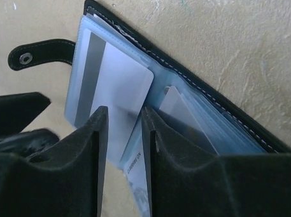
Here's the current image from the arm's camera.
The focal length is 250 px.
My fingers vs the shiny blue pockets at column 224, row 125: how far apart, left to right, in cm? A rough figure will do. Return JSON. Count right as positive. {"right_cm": 5}
